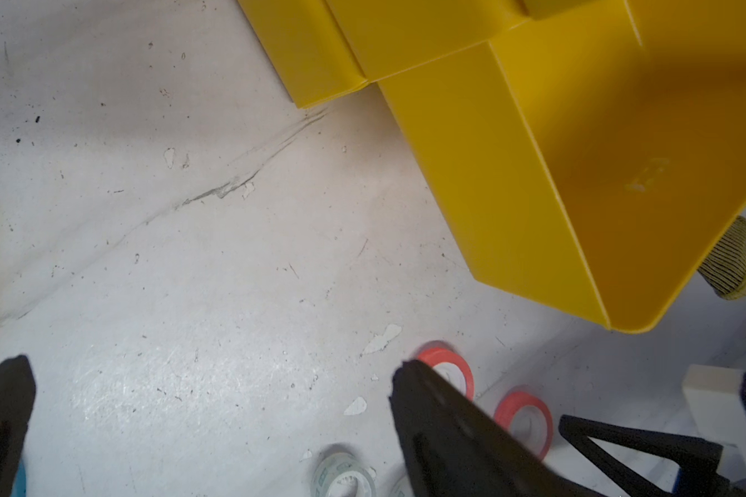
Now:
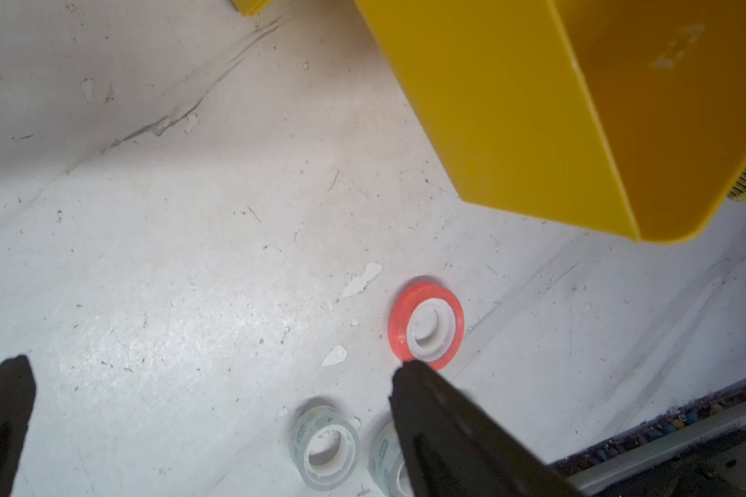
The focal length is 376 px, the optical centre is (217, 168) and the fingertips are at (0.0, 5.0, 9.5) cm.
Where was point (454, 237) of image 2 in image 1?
[466, 307]
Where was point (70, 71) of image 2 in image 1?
[158, 141]
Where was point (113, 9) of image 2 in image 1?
[195, 94]
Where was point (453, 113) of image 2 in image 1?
[470, 214]
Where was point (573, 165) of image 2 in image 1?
[559, 267]
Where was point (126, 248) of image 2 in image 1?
[186, 290]
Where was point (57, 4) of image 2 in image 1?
[153, 88]
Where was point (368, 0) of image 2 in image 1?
[409, 124]
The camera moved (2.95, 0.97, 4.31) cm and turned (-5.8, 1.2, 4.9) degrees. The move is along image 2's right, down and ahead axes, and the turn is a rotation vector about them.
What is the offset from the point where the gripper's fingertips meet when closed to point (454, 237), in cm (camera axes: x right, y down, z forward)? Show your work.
Match in image 1: (466, 307)
Lens distortion: small
Without the rotation = (466, 307) rotated by (5.8, -1.2, -4.9) degrees = (457, 243)
Shift in y = 243 − 237 = 6 px, too small to triangulate
Depth ≈ 25.8 cm
Right of the camera ≈ 16.3 cm
Down from the camera ≈ 4.4 cm
Offset = (right, down, depth) − fingertips = (16.3, 4.4, 25.8) − (0.0, 5.0, 9.5) = (16.3, -0.6, 16.3) cm
Between the fingers? no
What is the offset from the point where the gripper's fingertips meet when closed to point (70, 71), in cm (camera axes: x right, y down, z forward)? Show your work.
Match in image 1: (158, 141)
Lens distortion: small
Without the rotation = (158, 141) rotated by (5.8, -1.2, -4.9) degrees = (145, 108)
Shift in x = 145 − 70 = 75 px
Pixels from centre = 145 − 217 = -72 px
Depth = (focal length × move right − pixels from centre × move ahead) / shift = (376 × 2.95 − (-72) × 4.31) / 75 = (1109.2 − (-310.32)) / 75 = 1419.52 / 75 = 18.9 cm
Right of the camera ≈ -7.4 cm
Down from the camera ≈ -4.5 cm
Offset = (right, down, depth) − fingertips = (-7.4, -4.5, 18.9) − (0.0, 5.0, 9.5) = (-7.4, -9.5, 9.4) cm
Between the fingers? no
